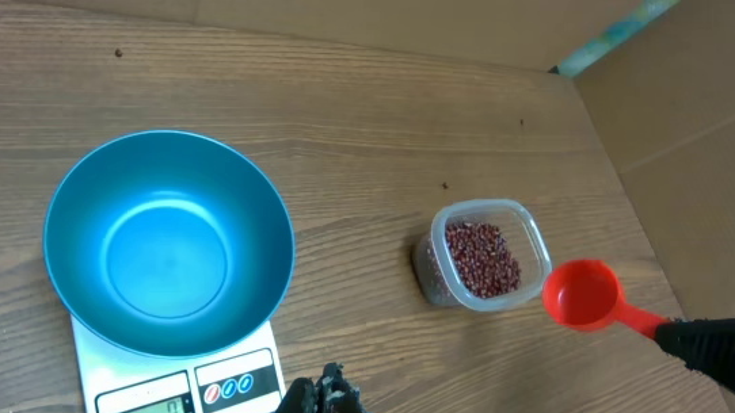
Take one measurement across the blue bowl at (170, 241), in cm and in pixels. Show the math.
Actual span ~ 16.5 cm
Edges: (45, 230), (293, 257)
Apparent span = sqrt((293 - 45)**2 + (257 - 230)**2) = 249 px
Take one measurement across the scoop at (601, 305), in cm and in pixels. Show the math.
Actual span ~ 5.1 cm
Edges: (581, 330), (620, 285)
Apparent span = sqrt((620 - 581)**2 + (330 - 285)**2) = 60 px
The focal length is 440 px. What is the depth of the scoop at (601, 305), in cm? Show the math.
Distance = focal length * actual span / apparent span = 440 * 5.1 / 60 = 37.4 cm
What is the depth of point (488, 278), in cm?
50.2
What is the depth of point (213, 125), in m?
0.466
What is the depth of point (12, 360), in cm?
32.2
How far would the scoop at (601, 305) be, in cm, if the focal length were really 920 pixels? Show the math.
Distance = focal length * actual span / apparent span = 920 * 5.1 / 60 = 78.2 cm
